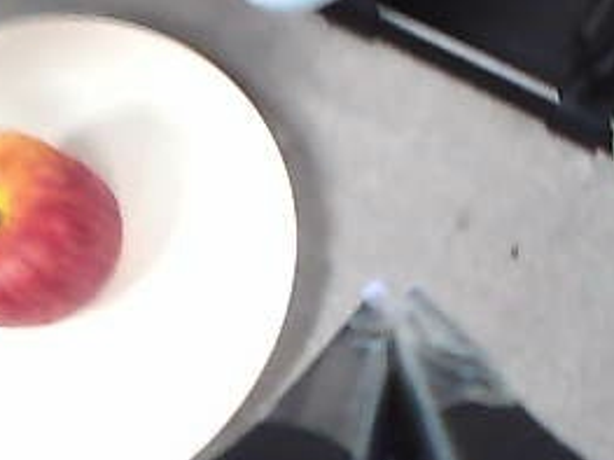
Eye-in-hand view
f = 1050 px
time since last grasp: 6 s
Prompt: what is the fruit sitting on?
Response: the apple is sitting on a white plate.

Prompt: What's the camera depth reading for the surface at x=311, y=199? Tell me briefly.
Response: I'd say 44.5 cm.

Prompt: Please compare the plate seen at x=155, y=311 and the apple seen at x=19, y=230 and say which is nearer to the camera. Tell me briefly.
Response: Closer: the apple

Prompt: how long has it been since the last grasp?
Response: 6 seconds

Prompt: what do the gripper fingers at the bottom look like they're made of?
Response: they look like clear, see-through plastic.

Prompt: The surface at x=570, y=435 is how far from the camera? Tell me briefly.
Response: It's roughly 40.8 cm from the lens.

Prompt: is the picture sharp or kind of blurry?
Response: kind of blurry

